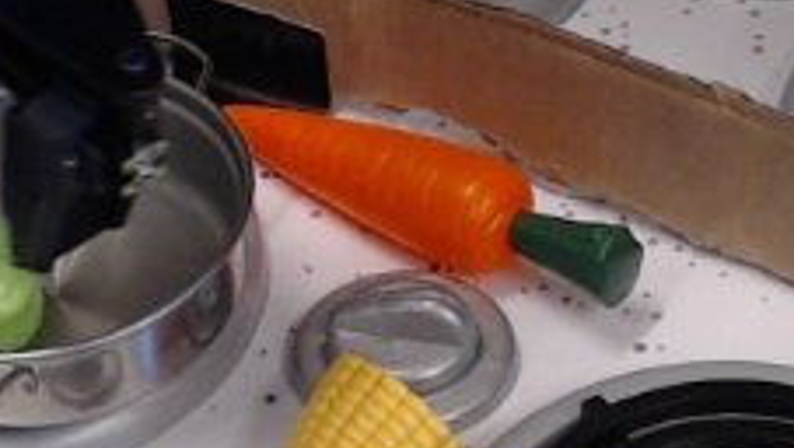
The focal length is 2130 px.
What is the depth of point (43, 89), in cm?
41.0
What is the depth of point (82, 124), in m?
0.402
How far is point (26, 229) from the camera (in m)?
0.430
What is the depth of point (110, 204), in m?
0.446
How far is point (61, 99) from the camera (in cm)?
40.3
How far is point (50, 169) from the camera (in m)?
0.406
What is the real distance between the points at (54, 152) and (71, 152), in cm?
0.4
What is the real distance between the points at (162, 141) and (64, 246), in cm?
4.8
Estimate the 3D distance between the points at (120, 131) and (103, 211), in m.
0.047
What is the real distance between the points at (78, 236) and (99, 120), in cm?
4.5
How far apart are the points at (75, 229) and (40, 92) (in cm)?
4.1
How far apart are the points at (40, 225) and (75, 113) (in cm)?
3.1
